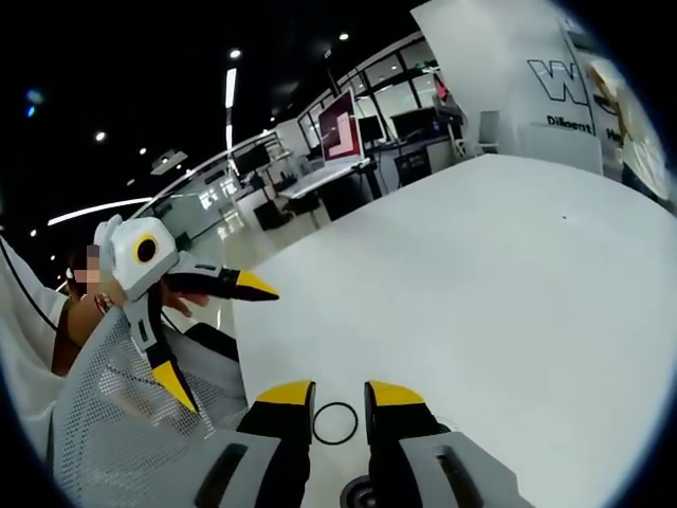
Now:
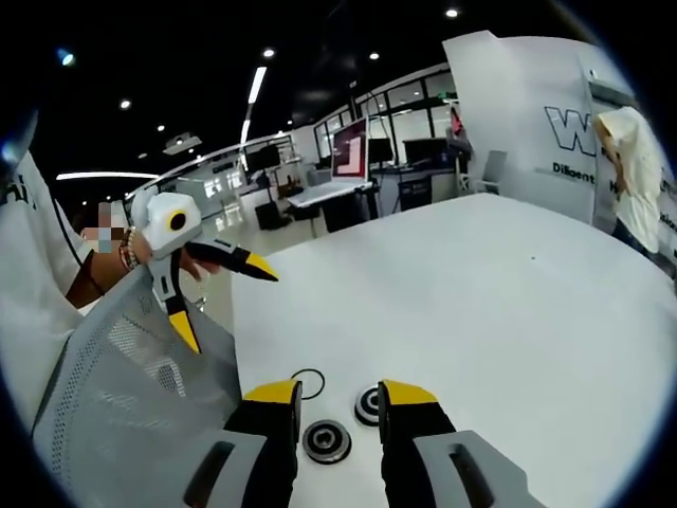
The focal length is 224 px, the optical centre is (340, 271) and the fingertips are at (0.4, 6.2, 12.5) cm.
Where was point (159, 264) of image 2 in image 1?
[135, 306]
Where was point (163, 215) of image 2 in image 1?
[127, 247]
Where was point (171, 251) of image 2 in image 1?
[147, 288]
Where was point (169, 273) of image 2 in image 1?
[147, 316]
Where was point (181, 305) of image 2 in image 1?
[166, 353]
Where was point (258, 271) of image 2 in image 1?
[253, 291]
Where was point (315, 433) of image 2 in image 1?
[357, 492]
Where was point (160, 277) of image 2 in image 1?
[137, 323]
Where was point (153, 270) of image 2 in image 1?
[130, 315]
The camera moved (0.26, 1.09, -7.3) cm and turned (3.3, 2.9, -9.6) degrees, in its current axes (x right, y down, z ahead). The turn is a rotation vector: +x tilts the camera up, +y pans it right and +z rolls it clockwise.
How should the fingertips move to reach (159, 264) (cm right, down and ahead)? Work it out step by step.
Same point in image 1: (135, 306)
Lens distortion: too large to triangulate
Estimated depth ≈ 20.5 cm
Right of the camera ≈ -21.9 cm
Down from the camera ≈ -0.9 cm
From the fingertips = (right, down, depth) - fingertips = (-21.9, -0.9, 20.5) - (0.4, 6.2, 12.5) = (-22.3, -7.1, 8.0) cm
If I closed now, would that point be between the fingertips? no
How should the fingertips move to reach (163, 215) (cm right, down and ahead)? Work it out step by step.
Same point in image 1: (127, 247)
Lens distortion: too large to triangulate
Estimated depth ≈ 18.4 cm
Right of the camera ≈ -19.5 cm
Down from the camera ≈ -6.2 cm
From the fingertips = (right, down, depth) - fingertips = (-19.5, -6.2, 18.4) - (0.4, 6.2, 12.5) = (-19.9, -12.4, 5.9) cm
If I closed now, would that point be between the fingertips? no
